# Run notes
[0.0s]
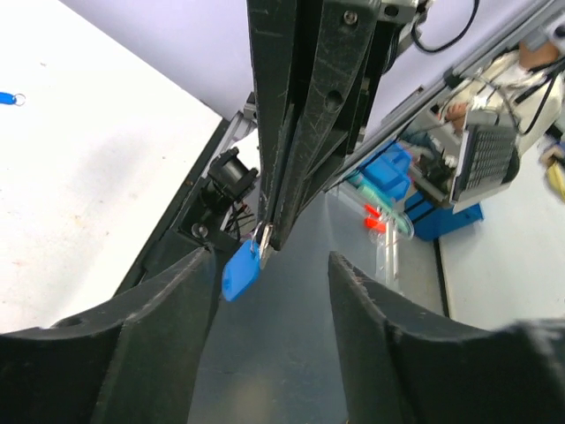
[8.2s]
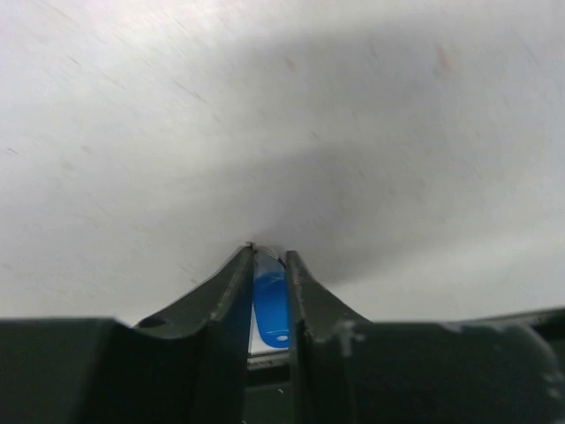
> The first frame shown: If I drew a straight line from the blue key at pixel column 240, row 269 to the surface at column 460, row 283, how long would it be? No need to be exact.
approximately 2.77 metres
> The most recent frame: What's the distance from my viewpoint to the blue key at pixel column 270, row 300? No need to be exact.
approximately 0.15 metres
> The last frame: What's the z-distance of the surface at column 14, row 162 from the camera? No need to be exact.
approximately 0.14 metres
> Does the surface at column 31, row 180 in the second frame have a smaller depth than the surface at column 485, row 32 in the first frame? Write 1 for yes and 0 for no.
1
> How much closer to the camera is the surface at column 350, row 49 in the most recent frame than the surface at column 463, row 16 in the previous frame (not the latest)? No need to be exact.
0.50 metres
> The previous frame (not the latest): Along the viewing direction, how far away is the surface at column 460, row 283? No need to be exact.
approximately 2.54 metres
